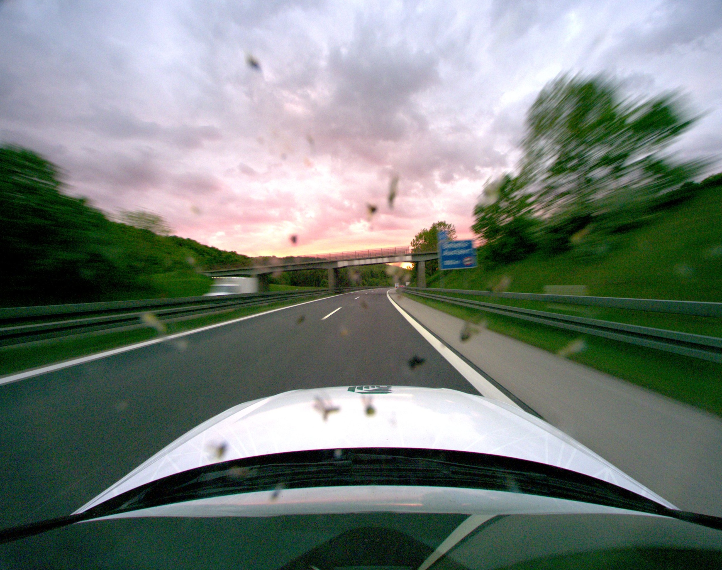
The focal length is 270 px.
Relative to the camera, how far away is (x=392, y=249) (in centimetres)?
4499

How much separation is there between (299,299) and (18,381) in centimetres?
2382

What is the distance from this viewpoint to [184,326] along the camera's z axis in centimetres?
1026

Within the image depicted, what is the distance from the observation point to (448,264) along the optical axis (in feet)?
62.7

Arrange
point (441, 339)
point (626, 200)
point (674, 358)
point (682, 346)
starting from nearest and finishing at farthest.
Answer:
1. point (682, 346)
2. point (674, 358)
3. point (441, 339)
4. point (626, 200)

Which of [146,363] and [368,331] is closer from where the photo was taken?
[146,363]

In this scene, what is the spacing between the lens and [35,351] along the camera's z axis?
6.46m

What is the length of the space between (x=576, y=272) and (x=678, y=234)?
139 inches

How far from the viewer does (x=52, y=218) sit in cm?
2340

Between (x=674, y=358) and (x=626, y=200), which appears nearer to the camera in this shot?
(x=674, y=358)

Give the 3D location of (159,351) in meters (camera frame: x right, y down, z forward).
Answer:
(-4.98, 1.61, 6.50)

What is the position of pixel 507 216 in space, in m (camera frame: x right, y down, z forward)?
(12.33, -5.73, 23.58)

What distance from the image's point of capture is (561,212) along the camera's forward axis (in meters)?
17.2

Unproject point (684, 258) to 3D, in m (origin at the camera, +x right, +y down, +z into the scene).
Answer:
(10.30, -0.79, 8.73)

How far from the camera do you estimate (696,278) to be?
294 inches

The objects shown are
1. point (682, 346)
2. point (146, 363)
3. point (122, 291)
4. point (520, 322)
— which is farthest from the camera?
point (122, 291)

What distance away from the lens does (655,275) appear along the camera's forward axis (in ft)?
27.6

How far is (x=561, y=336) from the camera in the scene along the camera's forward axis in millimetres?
6308

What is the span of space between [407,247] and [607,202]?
30.5 meters

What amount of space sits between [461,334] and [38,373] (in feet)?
30.7

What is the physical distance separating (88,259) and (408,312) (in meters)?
26.1

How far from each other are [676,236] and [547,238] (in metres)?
8.32

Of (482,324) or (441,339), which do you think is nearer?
(441,339)
